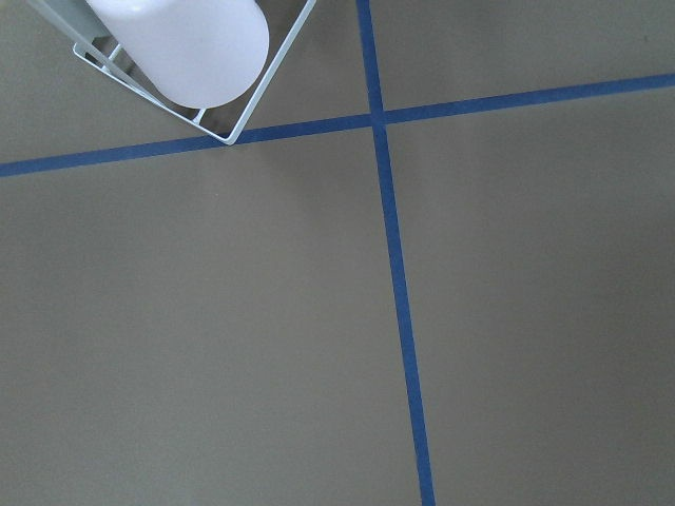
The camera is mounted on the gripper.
Query: Need depth of the spot at <547, 224> from the camera. Use cm.
Result: 36.5 cm
Query: I want to know how far the spot at <562, 458> is from the camera. Use cm.
Result: 36.6 cm
Query: Guess how far the spot at <524, 202> is from the lens. Use cm.
Result: 36.6 cm
Query: What is the direct line distance between the spot at <617, 326> and the spot at <21, 303> in cm?
Result: 44.9 cm
Query: If I'm looking through this camera, how far away is the spot at <381, 304> in cm?
Result: 36.8 cm
